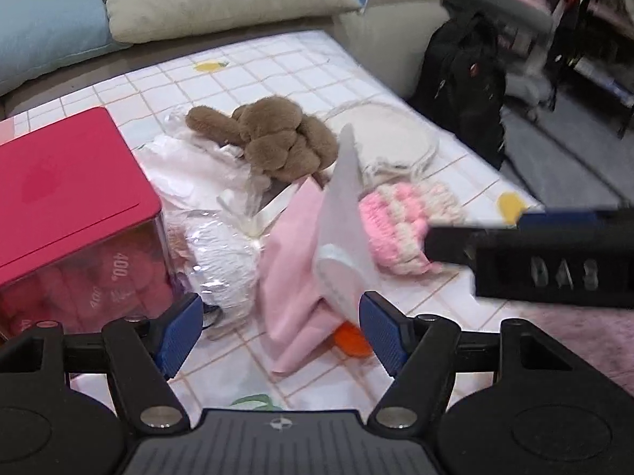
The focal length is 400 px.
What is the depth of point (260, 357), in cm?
26.0
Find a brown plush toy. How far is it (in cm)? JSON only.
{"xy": [283, 141], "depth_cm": 28.2}
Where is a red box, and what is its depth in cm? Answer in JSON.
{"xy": [59, 232], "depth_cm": 17.6}
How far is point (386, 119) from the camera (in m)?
0.447
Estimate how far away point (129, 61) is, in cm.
56.1
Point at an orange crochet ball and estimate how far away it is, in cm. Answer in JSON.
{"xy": [348, 337], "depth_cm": 24.9}
